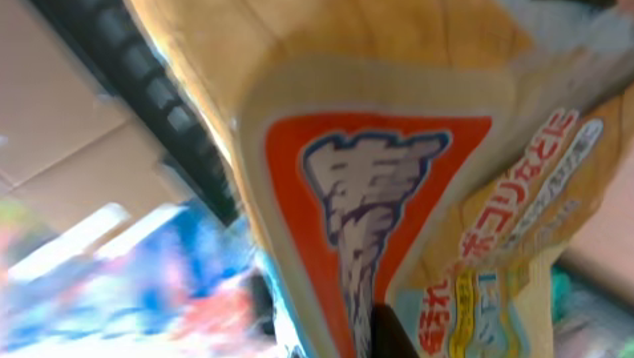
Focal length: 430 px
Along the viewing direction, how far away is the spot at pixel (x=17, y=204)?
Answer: 35.1 in
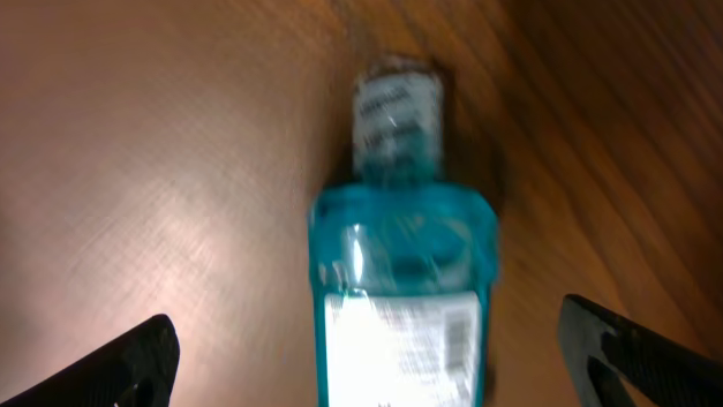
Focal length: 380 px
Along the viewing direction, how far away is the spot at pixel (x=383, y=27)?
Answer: 5.7 in
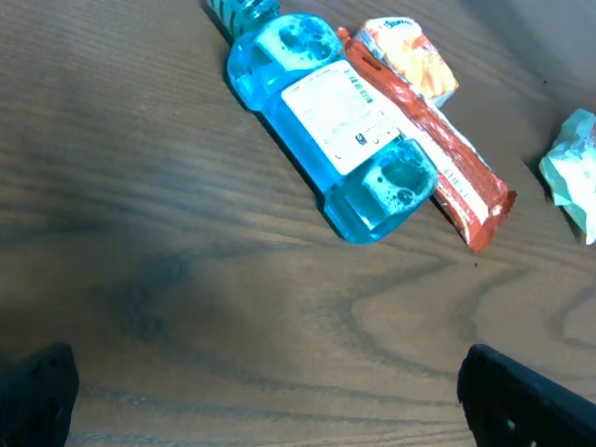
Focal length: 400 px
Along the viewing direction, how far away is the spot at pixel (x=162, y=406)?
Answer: 6.3 in
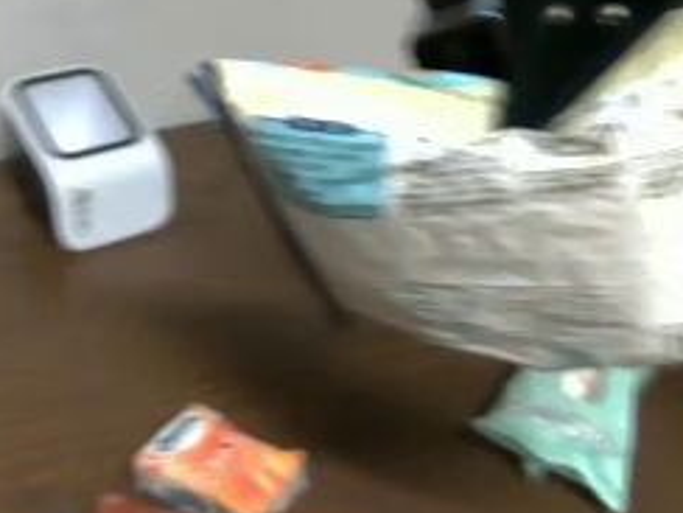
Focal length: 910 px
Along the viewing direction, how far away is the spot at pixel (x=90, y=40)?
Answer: 27.4 in
